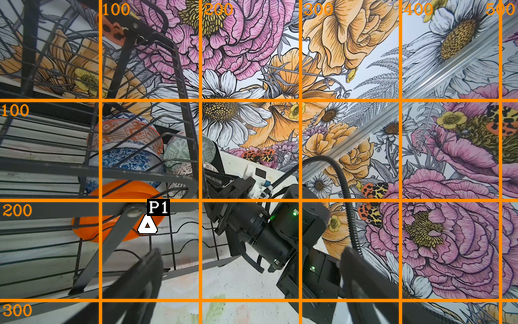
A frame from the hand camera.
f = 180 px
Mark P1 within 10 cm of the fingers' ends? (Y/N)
N
